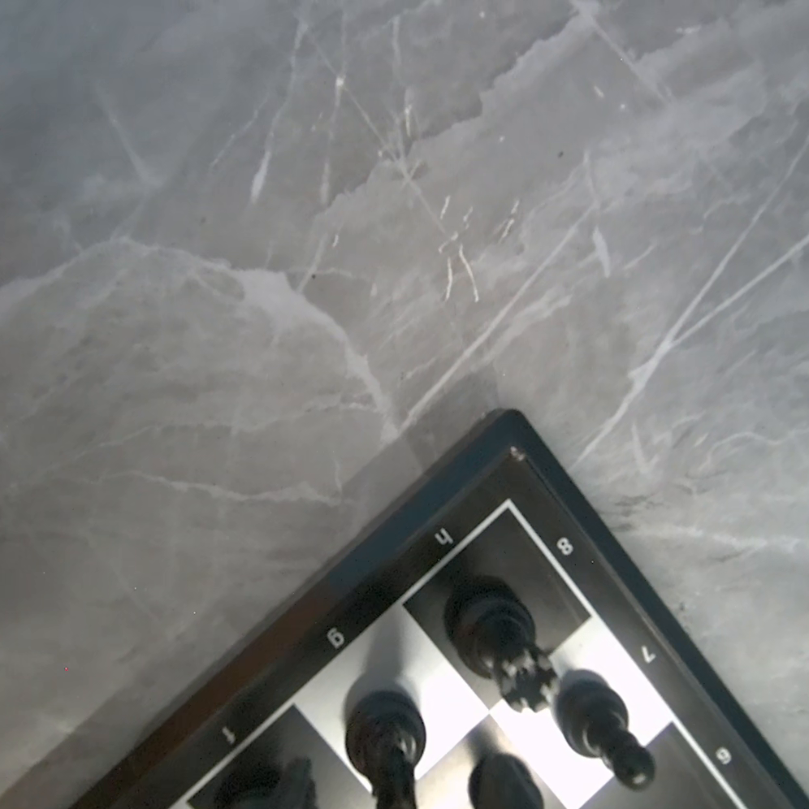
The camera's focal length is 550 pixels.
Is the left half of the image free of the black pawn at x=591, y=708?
yes
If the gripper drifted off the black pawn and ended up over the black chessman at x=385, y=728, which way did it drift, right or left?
left
